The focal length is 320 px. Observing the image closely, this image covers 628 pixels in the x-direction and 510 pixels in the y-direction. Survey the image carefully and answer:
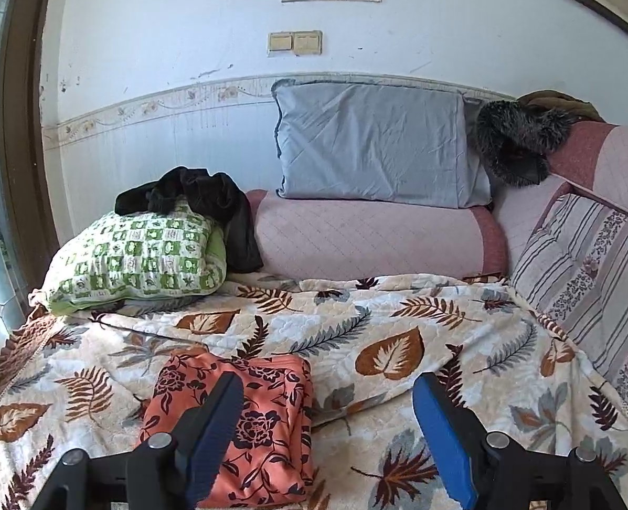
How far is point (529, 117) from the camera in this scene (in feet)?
2.457

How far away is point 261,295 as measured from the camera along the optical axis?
2.553ft

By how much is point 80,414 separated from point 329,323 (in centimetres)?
52.7

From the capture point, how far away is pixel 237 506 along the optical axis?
28.6 cm

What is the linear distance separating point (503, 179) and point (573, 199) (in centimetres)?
26.4

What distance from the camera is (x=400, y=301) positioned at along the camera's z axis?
73.7 cm

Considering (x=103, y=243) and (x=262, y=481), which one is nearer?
(x=262, y=481)

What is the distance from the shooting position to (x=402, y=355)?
576mm

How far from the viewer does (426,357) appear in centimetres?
56.8

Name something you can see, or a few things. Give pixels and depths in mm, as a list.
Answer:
- leaf-patterned bedspread (398,340): 618 mm
- pink bolster (372,240): 823 mm
- grey pillow (378,151): 878 mm

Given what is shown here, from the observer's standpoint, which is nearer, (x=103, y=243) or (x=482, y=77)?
(x=103, y=243)

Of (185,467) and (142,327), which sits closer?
(185,467)

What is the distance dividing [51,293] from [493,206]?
132.8cm

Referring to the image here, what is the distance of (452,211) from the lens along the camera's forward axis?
2.865 feet

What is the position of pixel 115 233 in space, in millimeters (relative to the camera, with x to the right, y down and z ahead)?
(-493, -66, 695)

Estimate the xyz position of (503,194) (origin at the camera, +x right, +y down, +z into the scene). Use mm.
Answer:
(627, -216, 930)

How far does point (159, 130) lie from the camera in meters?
0.994

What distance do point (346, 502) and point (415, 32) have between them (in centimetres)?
121.4
